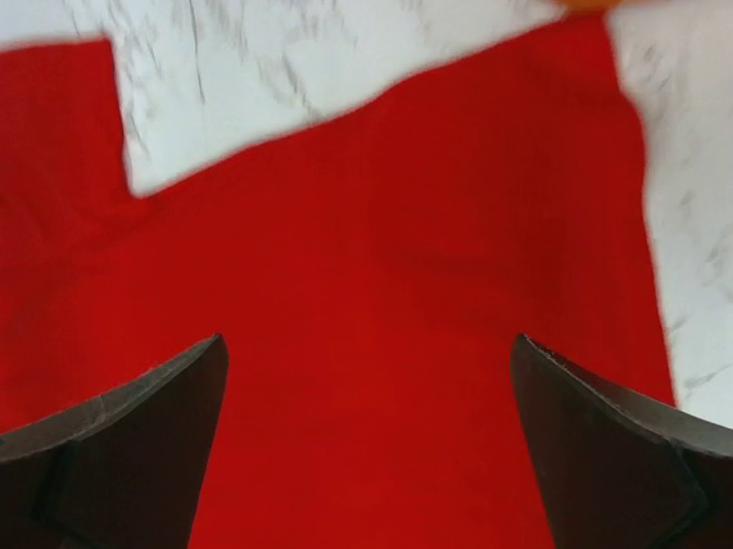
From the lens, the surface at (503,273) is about 31.6 cm away.
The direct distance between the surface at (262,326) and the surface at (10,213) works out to 28.1 cm.
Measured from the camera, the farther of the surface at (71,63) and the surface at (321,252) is the surface at (71,63).
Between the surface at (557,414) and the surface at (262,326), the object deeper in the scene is the surface at (262,326).
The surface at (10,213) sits 46.2 cm from the camera.
